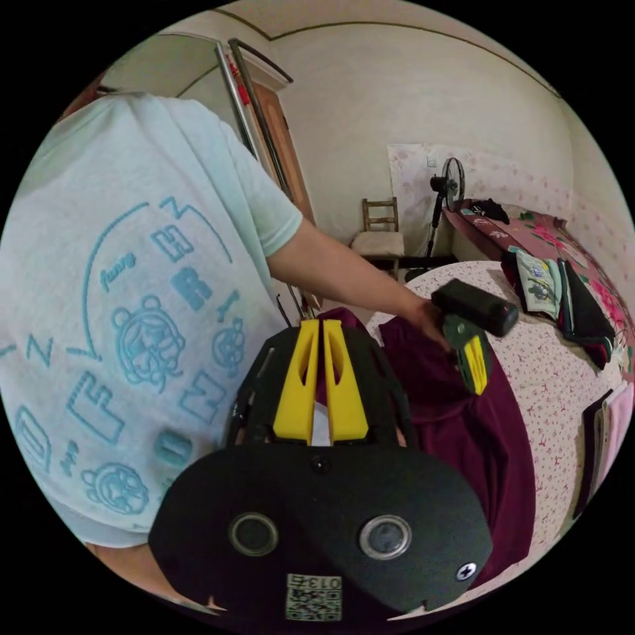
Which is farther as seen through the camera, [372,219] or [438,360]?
[372,219]

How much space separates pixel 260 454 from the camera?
47 millimetres

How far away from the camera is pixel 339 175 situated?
4.628 feet

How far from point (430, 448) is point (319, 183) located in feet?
6.60

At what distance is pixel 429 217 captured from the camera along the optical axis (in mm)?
1499

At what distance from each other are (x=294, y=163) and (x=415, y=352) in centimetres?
171.9

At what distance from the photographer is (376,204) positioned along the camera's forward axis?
5.018 feet

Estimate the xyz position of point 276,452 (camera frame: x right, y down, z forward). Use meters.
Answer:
(-0.013, 0.040, 0.048)

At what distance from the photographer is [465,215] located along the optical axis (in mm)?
1206

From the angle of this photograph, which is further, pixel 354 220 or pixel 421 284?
pixel 354 220

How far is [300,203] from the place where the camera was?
143.9cm

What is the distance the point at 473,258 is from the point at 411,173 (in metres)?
0.95

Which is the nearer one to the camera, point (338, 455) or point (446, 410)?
point (338, 455)

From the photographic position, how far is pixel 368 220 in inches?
66.05

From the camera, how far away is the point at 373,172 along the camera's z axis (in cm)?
132.9

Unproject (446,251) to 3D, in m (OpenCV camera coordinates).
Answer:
(1.411, -0.775, 1.676)

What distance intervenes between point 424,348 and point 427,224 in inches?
68.93

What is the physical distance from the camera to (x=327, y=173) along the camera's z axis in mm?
1414

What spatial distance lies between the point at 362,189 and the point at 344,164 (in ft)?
0.97

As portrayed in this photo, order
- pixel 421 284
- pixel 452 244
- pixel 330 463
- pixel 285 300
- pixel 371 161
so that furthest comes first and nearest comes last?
pixel 452 244, pixel 371 161, pixel 285 300, pixel 421 284, pixel 330 463

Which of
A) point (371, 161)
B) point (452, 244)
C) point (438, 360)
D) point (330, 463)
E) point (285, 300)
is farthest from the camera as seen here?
point (452, 244)

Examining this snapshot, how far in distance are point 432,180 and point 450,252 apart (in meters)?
0.87

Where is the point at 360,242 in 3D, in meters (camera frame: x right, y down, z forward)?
(0.389, -0.739, 1.608)
